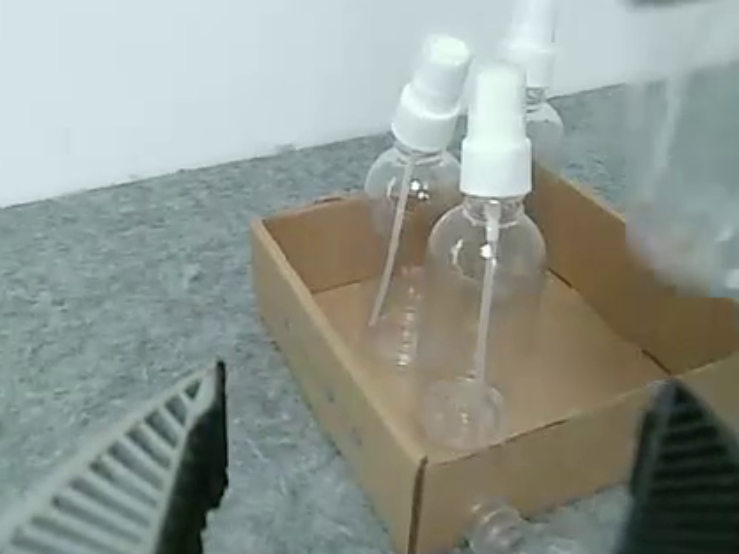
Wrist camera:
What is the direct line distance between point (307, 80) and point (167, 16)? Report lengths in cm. 11.3
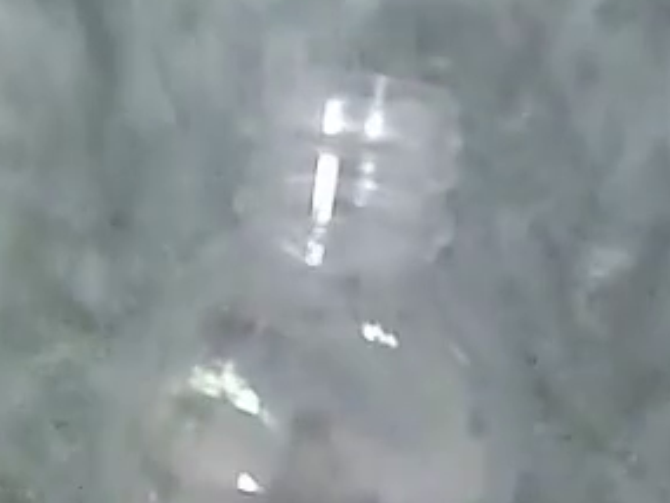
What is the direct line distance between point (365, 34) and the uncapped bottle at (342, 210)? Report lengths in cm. 1.8
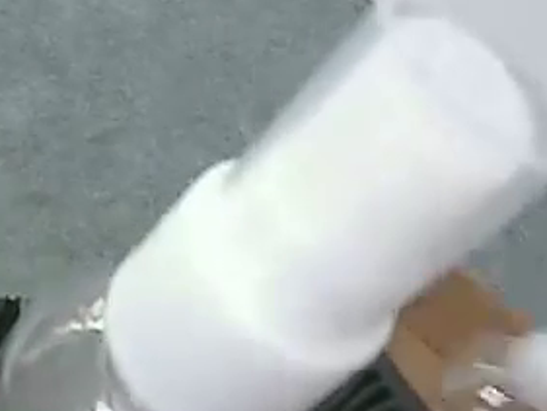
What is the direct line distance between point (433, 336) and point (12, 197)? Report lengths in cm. 18.5
